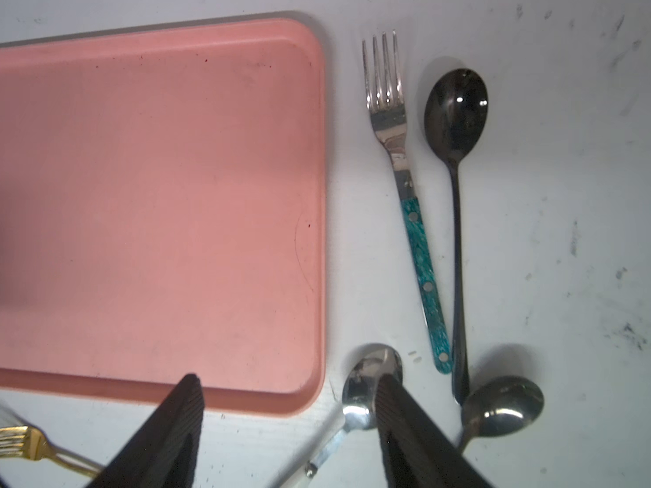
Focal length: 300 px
If the items were listed from top to bottom as they appear in the image, would the black spoon at <458, 102> come after the gold fork at <21, 441>? Answer: No
Does moving the black spoon at <458, 102> a short way to the right in the image take it farther from the gold fork at <21, 441>? Answer: Yes
If the image were flipped only top to bottom, which side of the black spoon at <458, 102> would the gold fork at <21, 441> be on, left or right? Answer: Left
